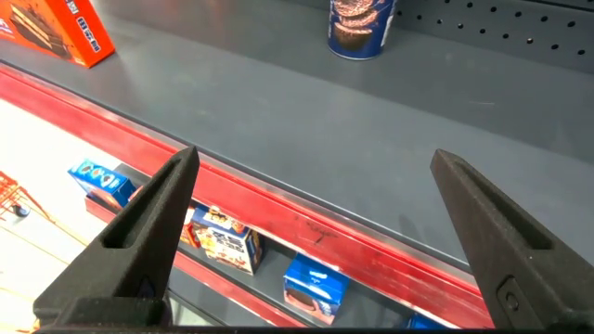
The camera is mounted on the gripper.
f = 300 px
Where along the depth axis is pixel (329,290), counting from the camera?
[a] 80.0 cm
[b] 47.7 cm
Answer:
[b] 47.7 cm
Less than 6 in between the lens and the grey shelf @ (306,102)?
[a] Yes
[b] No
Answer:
[b] No
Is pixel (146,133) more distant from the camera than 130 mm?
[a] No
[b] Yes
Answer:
[b] Yes
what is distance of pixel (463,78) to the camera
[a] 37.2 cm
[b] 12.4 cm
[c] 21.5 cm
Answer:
[a] 37.2 cm
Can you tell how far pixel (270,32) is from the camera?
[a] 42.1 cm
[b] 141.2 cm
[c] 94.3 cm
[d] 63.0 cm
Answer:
[a] 42.1 cm
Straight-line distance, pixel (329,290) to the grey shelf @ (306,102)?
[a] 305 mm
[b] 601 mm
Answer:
[a] 305 mm
